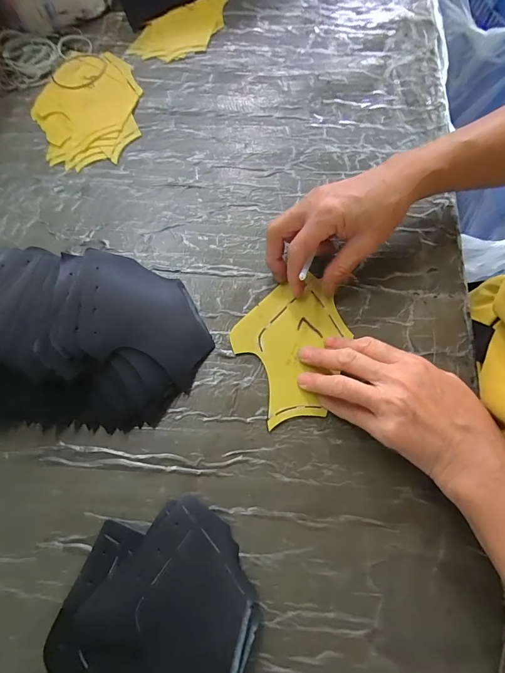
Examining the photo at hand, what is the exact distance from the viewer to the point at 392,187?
0.293 m

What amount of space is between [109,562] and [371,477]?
216mm

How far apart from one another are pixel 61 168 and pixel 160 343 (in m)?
0.239

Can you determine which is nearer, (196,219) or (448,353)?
(448,353)

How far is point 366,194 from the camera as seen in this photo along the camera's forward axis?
0.964 ft

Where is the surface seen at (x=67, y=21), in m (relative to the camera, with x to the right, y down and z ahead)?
(-0.226, -0.385, 0.446)

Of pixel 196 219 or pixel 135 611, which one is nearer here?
pixel 135 611

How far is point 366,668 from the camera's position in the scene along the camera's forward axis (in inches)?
10.23

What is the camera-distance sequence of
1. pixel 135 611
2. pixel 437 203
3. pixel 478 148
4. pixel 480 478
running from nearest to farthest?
1. pixel 480 478
2. pixel 135 611
3. pixel 478 148
4. pixel 437 203

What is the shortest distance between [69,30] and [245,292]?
41.2 cm

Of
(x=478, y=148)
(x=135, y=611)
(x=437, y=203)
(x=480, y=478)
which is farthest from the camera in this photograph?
(x=437, y=203)

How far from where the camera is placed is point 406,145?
0.397 m

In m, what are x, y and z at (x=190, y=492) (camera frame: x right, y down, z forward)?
(-0.051, 0.128, 0.298)

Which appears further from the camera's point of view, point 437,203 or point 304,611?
point 437,203

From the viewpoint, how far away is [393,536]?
0.284 metres

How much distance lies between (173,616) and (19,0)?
0.638 m

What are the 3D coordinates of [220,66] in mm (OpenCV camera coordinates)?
(-38, -324, 437)

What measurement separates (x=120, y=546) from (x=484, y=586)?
27.8 cm

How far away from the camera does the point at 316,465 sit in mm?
302

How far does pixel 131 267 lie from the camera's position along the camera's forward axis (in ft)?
1.133

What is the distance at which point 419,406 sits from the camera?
0.254 metres

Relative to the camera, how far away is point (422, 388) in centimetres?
25.9

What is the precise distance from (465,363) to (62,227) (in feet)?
1.358
